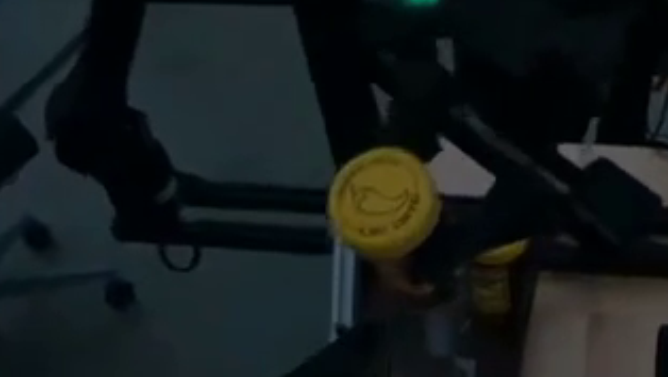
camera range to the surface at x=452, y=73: 0.346 metres
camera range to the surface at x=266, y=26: 2.872 metres
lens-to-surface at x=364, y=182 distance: 0.335 metres
